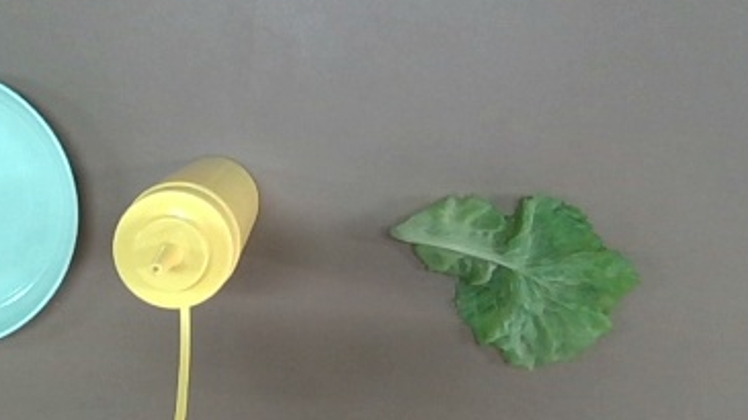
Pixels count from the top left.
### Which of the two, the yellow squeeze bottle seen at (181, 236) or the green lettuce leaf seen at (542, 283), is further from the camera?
the green lettuce leaf

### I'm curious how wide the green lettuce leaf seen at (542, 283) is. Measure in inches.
4.4 in

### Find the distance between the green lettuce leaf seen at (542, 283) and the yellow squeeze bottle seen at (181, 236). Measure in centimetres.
27.6 cm

